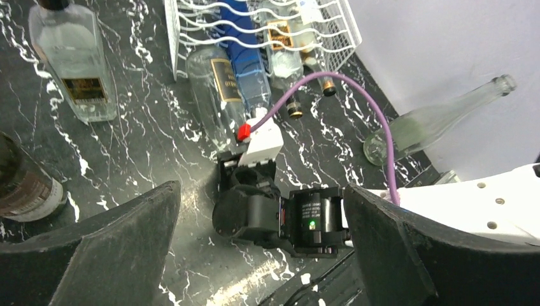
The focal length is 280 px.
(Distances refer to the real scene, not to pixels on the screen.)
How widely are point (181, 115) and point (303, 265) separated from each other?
369 millimetres

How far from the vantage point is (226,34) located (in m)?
0.567

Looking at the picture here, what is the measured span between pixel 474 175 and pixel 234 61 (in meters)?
0.655

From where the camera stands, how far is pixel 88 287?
0.235 ft

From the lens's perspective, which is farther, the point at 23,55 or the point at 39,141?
the point at 23,55

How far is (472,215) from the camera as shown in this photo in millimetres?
242

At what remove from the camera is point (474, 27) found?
56.3cm

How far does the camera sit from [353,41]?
0.581 metres

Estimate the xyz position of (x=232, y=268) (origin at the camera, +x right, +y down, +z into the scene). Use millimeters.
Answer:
(-56, 193, 472)

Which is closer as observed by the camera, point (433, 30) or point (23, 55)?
point (23, 55)

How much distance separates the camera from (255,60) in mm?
558

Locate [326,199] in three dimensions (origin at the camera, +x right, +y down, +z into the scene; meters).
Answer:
(0.072, 0.051, 0.324)

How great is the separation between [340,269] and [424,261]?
1.689ft

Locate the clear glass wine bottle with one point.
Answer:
[213, 95]

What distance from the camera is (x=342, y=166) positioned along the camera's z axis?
2.053 feet

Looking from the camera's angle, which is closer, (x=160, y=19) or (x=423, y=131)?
(x=423, y=131)

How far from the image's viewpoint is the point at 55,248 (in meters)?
0.061

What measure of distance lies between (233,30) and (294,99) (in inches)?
7.32
